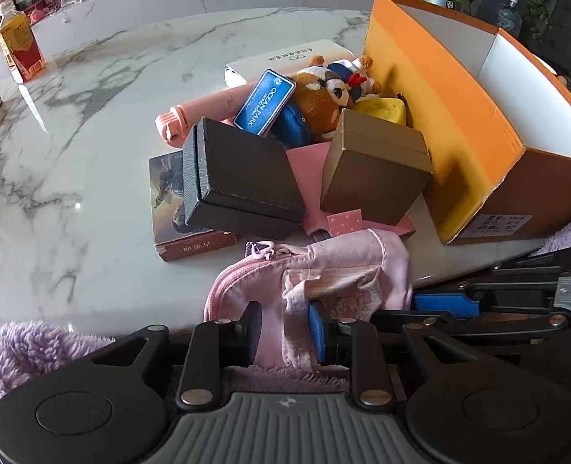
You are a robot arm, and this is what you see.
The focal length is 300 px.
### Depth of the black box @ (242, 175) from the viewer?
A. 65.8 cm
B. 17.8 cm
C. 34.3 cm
B.

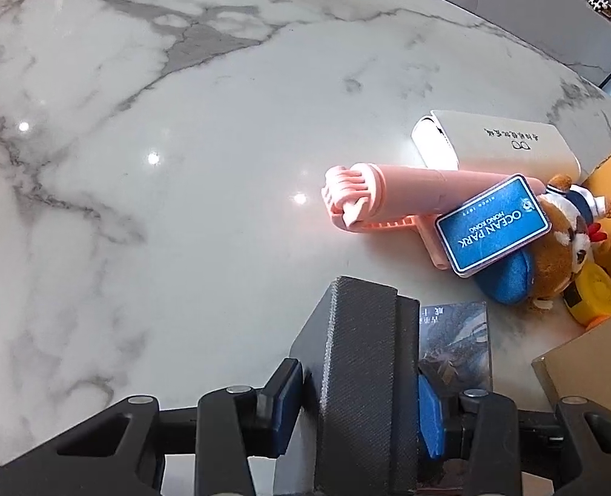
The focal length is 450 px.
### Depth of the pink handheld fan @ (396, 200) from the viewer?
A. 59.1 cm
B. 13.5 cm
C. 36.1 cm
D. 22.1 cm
D.

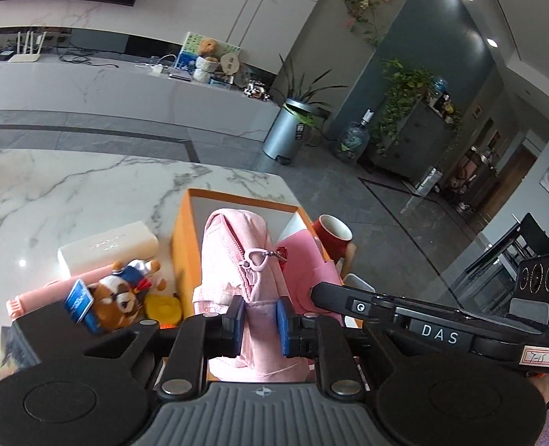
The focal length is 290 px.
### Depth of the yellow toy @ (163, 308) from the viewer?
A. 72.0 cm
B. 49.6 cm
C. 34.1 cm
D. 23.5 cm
C.

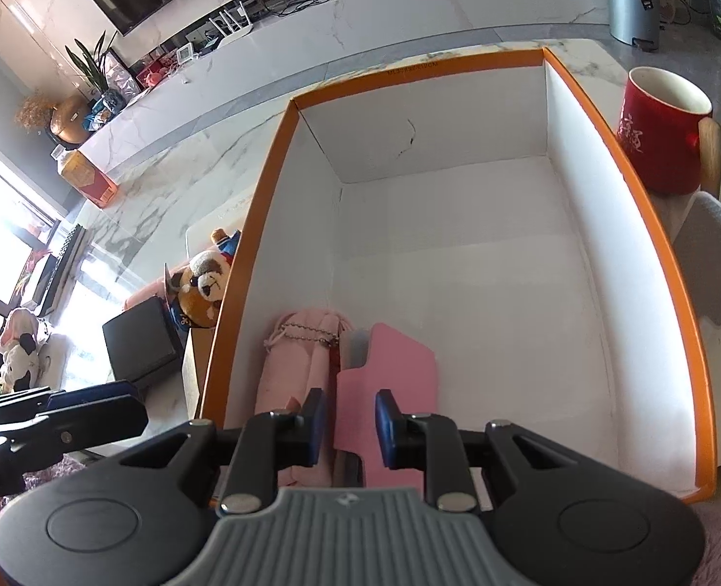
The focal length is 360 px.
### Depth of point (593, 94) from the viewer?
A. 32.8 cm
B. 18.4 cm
A.

